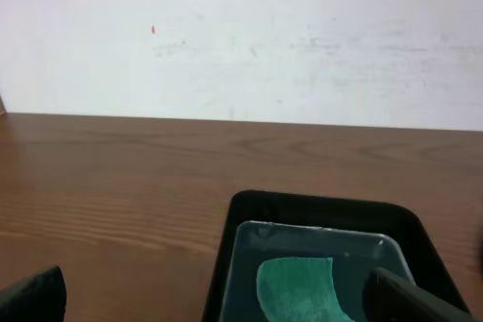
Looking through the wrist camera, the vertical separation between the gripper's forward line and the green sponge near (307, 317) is 12.1 cm down.
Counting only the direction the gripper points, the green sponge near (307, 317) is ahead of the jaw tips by 8.6 cm.
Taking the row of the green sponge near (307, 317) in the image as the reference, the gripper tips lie above it.
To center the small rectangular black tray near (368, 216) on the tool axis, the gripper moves 16.1 cm to the right and 11.3 cm down.
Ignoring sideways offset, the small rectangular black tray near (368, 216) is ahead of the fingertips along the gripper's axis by 20.3 cm.
